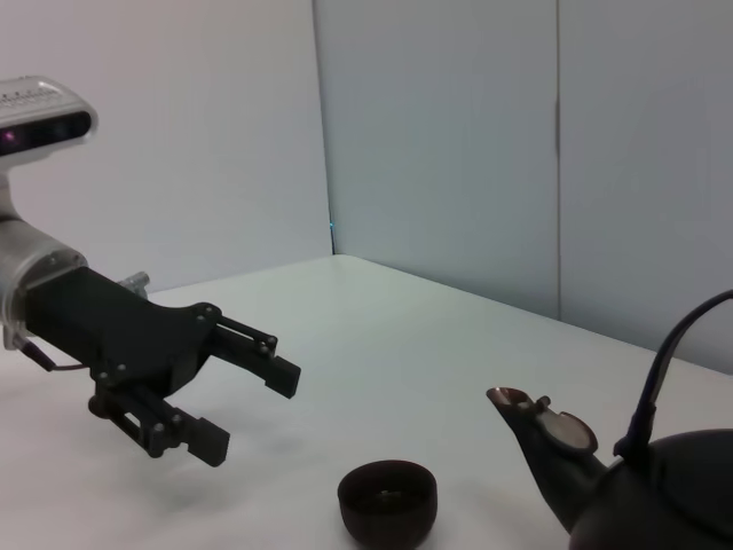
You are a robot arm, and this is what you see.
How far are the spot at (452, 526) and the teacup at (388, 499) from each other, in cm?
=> ~3.6 cm.
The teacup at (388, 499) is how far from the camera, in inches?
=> ~14.8 in.
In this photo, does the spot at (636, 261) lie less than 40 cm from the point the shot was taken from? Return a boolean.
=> False
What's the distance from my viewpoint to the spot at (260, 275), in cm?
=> ~90.3 cm.
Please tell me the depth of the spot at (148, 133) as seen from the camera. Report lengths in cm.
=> ~80.1 cm.
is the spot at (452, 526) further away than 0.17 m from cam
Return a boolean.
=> True
